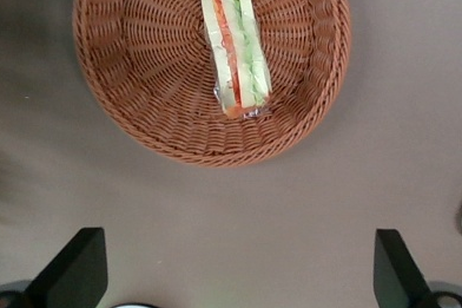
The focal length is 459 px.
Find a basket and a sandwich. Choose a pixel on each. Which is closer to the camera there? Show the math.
Basket: at (140, 96), depth ≈ 53.3 cm
Sandwich: at (235, 44), depth ≈ 43.8 cm
Depths: 43.8 < 53.3
Closer to the camera: sandwich
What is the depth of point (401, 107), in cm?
53.9
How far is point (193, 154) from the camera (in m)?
0.518
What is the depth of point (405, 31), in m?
0.513
